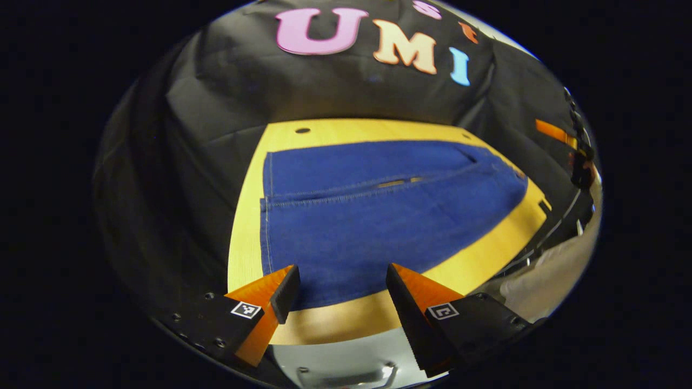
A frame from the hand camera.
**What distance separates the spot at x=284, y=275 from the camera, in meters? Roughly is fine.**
0.11

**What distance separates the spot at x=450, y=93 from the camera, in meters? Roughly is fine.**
0.52

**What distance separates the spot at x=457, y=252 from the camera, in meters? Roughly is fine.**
0.17

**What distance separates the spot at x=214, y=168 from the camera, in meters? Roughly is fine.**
0.58

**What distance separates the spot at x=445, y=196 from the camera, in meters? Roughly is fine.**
0.25

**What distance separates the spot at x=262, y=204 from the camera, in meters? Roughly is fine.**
0.23

